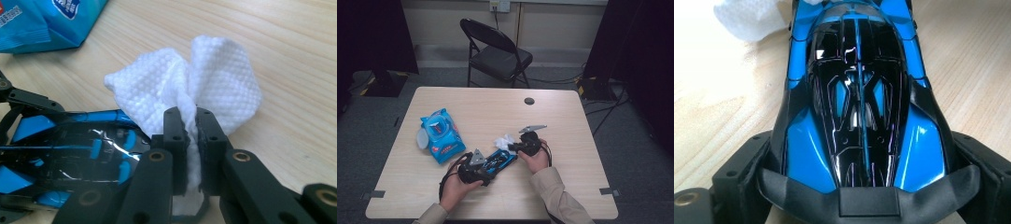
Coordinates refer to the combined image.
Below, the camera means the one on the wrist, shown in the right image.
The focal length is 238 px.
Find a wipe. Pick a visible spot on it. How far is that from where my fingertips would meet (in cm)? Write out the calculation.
Where the fingertips would meet: at (856, 146), depth ≈ 11.4 cm
Wipe: at (750, 20), depth ≈ 14.1 cm
Forward = object depth - fingertip depth = 14.1 - 11.4 = 2.7 cm
Right of the fingertips ≈ -6.1 cm
Down from the fingertips ≈ -7.4 cm
Straight-line distance = √(forward² + right² + down²) = √(2.7² + (-6.1)² + (-7.4)²) = 10.0 cm
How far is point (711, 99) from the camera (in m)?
0.126
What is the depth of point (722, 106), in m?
0.124
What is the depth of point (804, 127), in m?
0.081
